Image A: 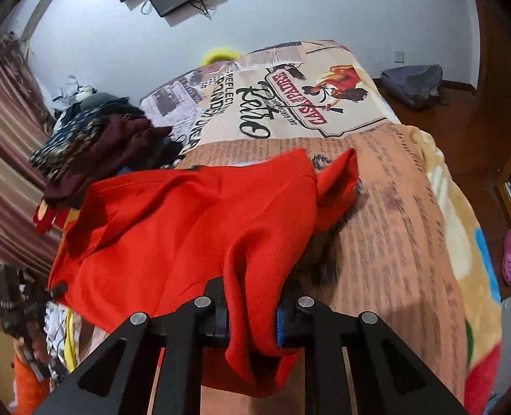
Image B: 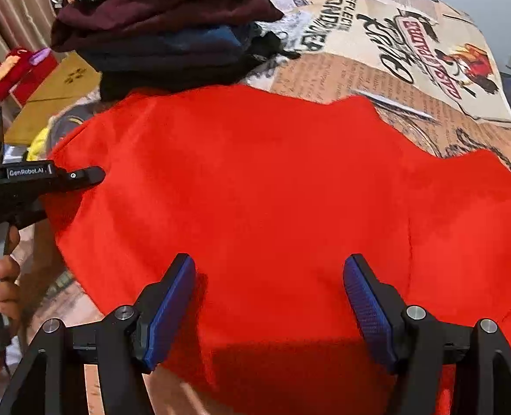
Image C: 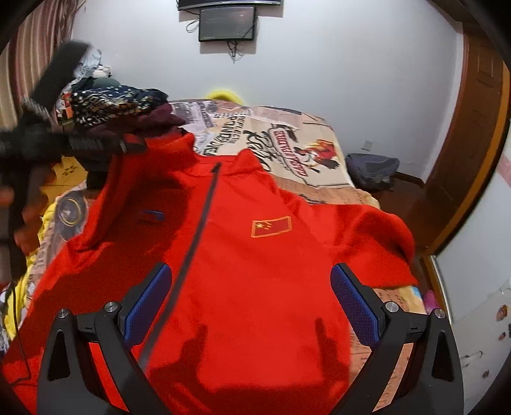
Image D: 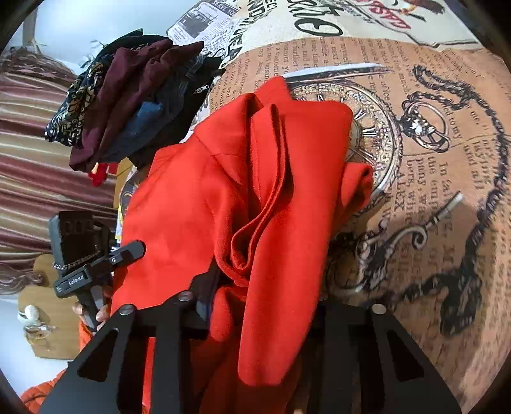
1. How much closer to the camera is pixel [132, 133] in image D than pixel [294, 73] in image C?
88.5cm
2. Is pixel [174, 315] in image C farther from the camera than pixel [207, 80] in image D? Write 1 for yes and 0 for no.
0
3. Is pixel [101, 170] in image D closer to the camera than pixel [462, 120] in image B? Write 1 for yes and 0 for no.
0
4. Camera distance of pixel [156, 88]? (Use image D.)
20.9cm
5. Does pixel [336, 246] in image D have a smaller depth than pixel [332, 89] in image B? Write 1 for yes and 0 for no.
1
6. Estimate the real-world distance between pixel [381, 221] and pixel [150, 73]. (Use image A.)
168.1cm
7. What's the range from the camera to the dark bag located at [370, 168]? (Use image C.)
124.9cm
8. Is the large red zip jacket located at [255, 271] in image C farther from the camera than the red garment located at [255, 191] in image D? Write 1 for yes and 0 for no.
1
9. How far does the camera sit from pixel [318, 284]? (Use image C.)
20.2cm
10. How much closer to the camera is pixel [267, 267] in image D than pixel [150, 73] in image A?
108.6cm
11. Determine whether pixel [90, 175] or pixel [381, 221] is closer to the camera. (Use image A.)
pixel [381, 221]
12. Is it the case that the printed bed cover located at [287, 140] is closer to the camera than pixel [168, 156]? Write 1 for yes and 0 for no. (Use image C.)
0
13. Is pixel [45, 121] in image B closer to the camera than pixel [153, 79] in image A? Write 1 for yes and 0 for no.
1
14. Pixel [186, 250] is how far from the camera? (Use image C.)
25.8cm
